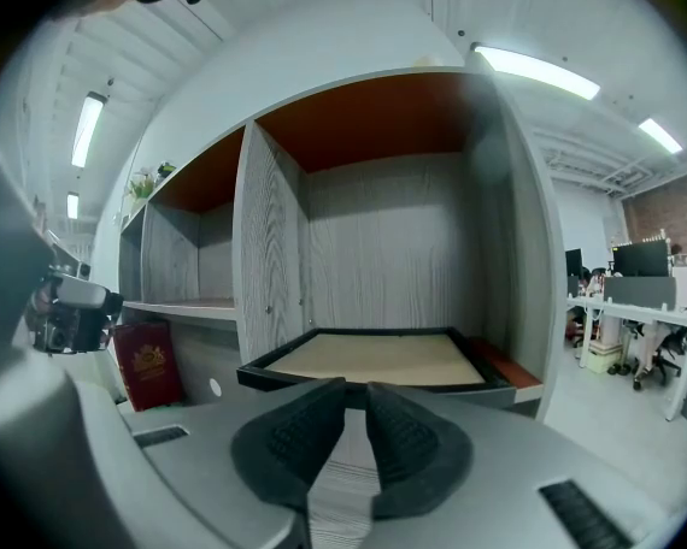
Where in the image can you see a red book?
(148, 365)

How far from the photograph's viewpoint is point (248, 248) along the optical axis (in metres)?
0.163

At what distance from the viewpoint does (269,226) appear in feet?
0.632

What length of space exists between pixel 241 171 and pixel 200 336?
0.409 m

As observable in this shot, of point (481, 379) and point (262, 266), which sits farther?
point (262, 266)

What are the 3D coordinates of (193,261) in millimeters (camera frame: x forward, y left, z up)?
(364, 352, 34)

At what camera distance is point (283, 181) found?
219 mm

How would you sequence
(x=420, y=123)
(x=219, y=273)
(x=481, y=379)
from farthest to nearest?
1. (x=219, y=273)
2. (x=420, y=123)
3. (x=481, y=379)

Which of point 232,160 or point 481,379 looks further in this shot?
point 232,160

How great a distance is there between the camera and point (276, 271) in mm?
201

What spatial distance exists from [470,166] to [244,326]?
32.9 centimetres

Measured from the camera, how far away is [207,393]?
1.218 ft

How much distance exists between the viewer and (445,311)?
216 mm

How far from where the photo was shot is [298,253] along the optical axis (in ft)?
0.807

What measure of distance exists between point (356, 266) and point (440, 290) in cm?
12.0

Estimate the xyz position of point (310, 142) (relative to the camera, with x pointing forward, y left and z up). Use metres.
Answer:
(0.210, 0.045, 0.173)

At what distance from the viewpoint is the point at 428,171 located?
0.743ft

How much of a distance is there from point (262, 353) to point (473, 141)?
34.9 centimetres
